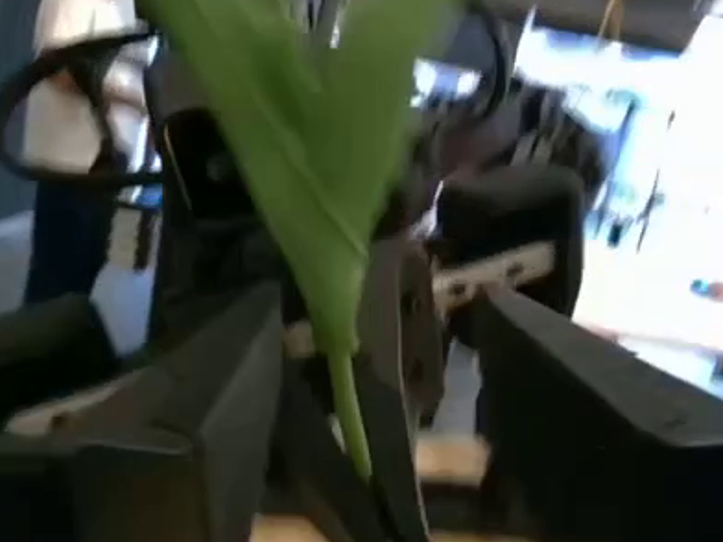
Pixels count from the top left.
**Gripper-to-green stem at 345,410 alignment offset, please. Use a full sentence.**
Getting the TCP in line with the green stem at 345,410 takes 0.3 in left and 1.0 in down.

**So how far away from us is the green stem at 345,410 in this picture? Use a full sentence.**
The photo places the green stem at 345,410 at a depth of 4.8 in.

